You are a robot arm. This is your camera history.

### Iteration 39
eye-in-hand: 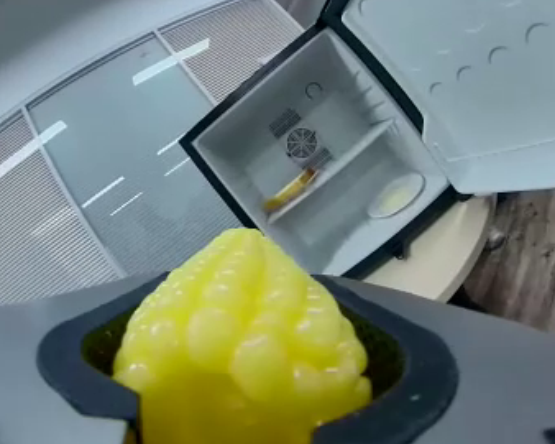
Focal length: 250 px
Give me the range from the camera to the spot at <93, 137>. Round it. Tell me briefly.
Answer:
Its depth is about 119 cm.

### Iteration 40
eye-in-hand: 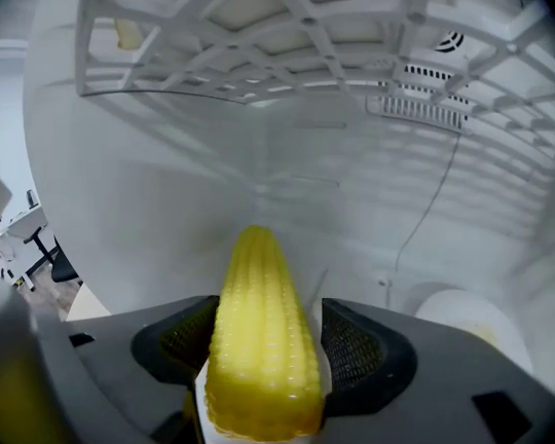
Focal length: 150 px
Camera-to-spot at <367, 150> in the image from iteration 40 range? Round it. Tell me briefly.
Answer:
That's 12 cm.
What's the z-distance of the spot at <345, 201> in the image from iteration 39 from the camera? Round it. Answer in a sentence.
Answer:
The camera is 69 cm from the spot at <345, 201> in the image from iteration 39.
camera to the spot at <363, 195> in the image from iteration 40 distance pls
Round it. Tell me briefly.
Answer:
Its depth is about 13 cm.
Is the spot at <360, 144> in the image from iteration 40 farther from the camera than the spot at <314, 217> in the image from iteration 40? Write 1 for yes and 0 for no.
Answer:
0
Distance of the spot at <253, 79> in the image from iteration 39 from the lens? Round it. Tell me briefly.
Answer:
Looks like 42 cm.
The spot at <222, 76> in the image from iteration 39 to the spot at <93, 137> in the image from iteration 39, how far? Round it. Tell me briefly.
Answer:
96 cm
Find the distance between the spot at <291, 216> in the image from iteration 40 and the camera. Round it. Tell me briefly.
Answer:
17 cm, roughly.
